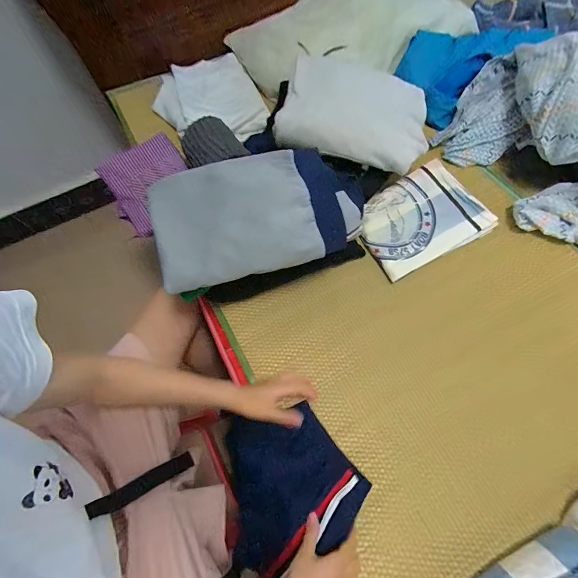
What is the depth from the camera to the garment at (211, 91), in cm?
85.1
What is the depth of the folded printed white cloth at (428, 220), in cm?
69.9
